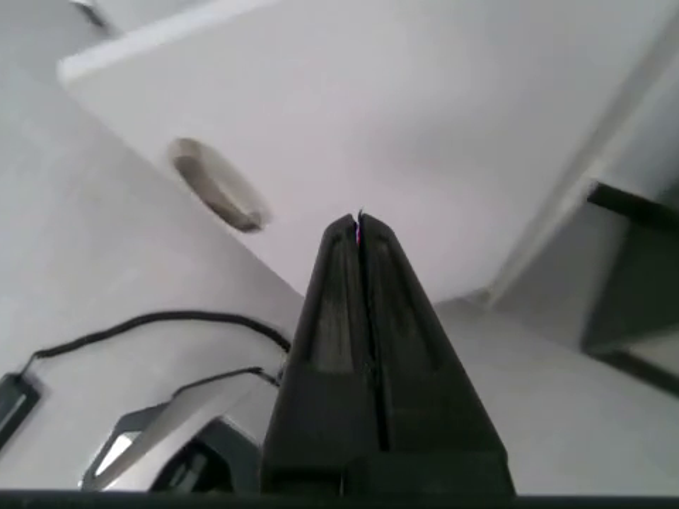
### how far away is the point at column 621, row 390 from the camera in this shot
~92.2 cm

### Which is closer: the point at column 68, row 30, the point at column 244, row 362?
the point at column 244, row 362

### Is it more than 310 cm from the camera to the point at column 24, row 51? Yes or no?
no

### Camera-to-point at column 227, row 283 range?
~113.5 cm

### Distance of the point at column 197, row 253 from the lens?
~116.9 cm

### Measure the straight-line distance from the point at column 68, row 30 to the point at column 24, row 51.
~16.7 cm

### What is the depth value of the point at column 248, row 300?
~111.3 cm

